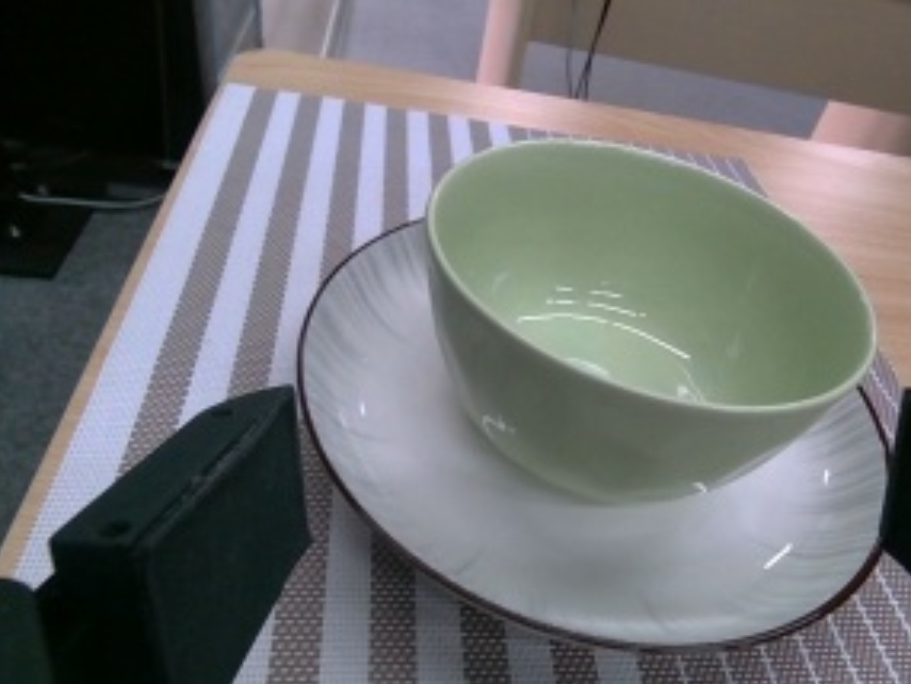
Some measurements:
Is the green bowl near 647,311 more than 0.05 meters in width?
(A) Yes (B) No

(A)

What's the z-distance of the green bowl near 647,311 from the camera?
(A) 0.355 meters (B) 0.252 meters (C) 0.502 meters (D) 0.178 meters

(B)

